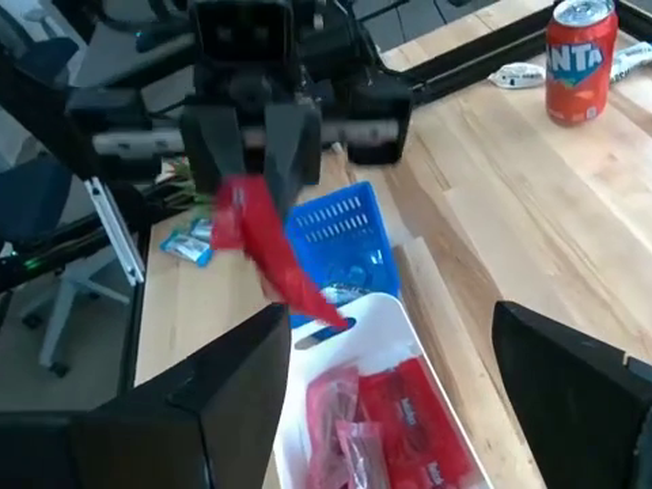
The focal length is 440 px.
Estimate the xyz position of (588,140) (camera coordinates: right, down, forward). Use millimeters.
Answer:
(297, -118, 474)

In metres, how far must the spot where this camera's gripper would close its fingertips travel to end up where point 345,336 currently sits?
0.285

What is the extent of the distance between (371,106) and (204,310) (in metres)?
0.365

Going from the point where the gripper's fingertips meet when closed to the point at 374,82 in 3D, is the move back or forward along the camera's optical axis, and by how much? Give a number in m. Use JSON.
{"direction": "forward", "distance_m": 0.137}

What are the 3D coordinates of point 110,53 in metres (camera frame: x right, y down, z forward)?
(-0.510, -0.455, 1.078)

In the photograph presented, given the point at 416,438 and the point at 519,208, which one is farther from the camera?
the point at 519,208

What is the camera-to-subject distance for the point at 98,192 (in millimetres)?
616

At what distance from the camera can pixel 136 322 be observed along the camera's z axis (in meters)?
0.568

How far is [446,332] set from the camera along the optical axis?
40.3 cm

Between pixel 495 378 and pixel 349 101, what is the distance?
25.7cm

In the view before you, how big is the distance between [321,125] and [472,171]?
309 millimetres

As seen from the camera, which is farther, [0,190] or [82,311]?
[82,311]

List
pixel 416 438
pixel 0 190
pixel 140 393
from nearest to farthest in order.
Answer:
pixel 140 393 → pixel 416 438 → pixel 0 190

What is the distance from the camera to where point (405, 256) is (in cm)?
47.3

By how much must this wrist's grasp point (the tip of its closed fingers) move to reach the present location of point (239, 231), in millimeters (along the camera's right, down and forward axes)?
(-55, -24, 85)

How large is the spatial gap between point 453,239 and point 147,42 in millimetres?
904

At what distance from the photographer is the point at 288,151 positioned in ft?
0.750

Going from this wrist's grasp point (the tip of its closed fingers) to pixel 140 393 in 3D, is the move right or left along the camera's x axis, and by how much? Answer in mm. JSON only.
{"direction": "left", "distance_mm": 45}

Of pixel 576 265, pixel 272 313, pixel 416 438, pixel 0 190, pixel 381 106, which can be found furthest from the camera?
pixel 0 190

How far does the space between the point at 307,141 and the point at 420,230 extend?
0.900 feet

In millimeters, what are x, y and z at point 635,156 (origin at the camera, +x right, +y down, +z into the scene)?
(325, -92, 437)

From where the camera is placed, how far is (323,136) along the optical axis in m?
0.261

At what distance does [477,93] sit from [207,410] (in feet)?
2.053

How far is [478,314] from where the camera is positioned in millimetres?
401

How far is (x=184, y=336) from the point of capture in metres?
0.523

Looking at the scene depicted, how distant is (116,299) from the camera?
6.175 feet

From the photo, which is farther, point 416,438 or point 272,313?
point 416,438
